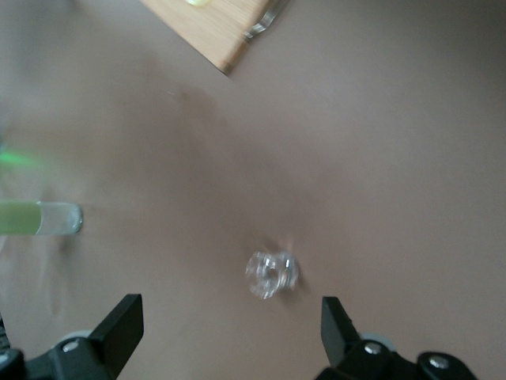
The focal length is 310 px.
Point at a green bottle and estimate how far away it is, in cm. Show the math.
Pixel: (39, 218)
Edge pixels: (41, 202), (41, 234)
Size in the image = 234 - 202 = 32 px
True size ≈ 6.7 cm
Depth = focal length * true size / size in the image = 310 * 6.7 / 32 = 64.9 cm
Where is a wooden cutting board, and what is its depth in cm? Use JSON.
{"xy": [213, 28], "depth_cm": 49.5}
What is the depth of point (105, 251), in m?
0.629
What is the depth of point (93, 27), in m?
0.726
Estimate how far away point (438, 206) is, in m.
0.326
